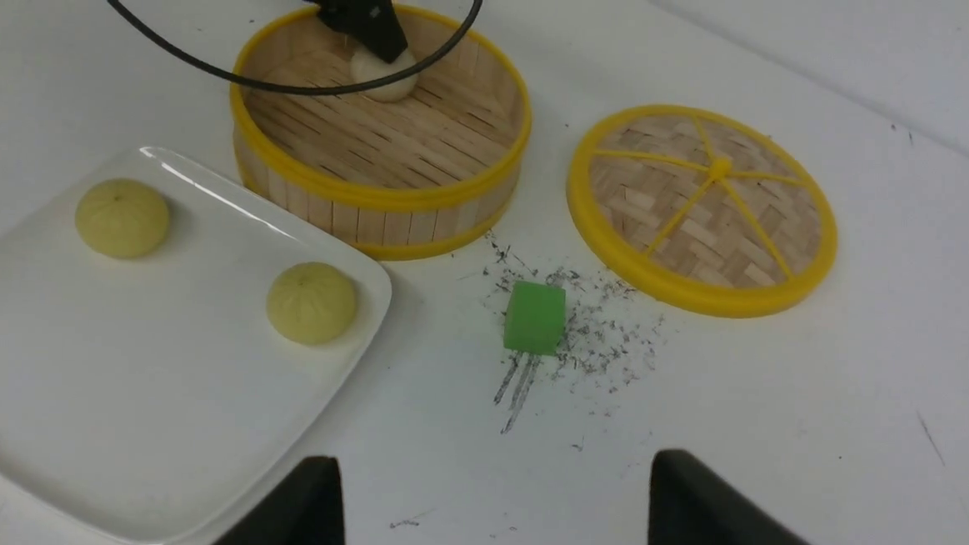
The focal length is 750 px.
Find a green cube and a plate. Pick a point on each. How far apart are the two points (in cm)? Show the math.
Green cube: pixel (535, 322), depth ≈ 49.5 cm
Plate: pixel (112, 377), depth ≈ 45.8 cm
Gap in the image plane ≈ 26.1 cm
Depth gap = 49.5 - 45.8 = 3.7 cm
Total distance = sqrt(gap in the image plane^2 + depth gap^2) = sqrt(26.1^2 + 3.7^2) = 26.4 cm
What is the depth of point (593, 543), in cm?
44.2
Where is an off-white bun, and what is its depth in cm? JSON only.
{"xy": [372, 69], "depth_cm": 59.1}
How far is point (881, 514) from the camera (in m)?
0.48
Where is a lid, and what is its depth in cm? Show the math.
Location: (701, 213)
Edges: (572, 163), (833, 261)
Apparent span = sqrt((833 - 572)^2 + (261 - 163)^2) = 279 px
Real span ≈ 21.5 cm
Distance from the camera = focal length * real span / apparent span = 750 * 21.5 / 279 = 57.8 cm
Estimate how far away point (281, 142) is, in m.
0.56
